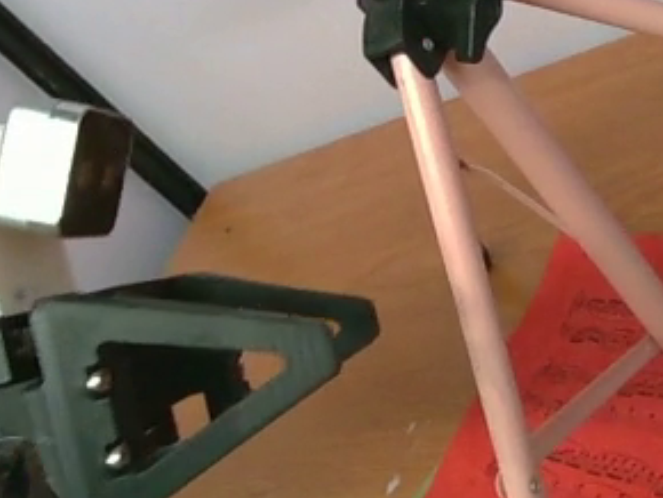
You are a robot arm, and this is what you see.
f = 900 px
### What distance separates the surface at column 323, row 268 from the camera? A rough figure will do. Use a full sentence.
The range from the camera to the surface at column 323, row 268 is 75 cm.

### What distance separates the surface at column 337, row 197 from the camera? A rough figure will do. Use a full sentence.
The range from the camera to the surface at column 337, row 197 is 82 cm.

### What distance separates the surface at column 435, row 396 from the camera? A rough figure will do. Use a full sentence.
The range from the camera to the surface at column 435, row 396 is 56 cm.

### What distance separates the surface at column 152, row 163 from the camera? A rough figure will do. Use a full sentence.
The range from the camera to the surface at column 152, row 163 is 105 cm.

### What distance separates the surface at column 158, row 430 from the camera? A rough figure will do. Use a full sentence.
The range from the camera to the surface at column 158, row 430 is 29 cm.

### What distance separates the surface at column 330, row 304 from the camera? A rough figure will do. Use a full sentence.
The range from the camera to the surface at column 330, row 304 is 33 cm.

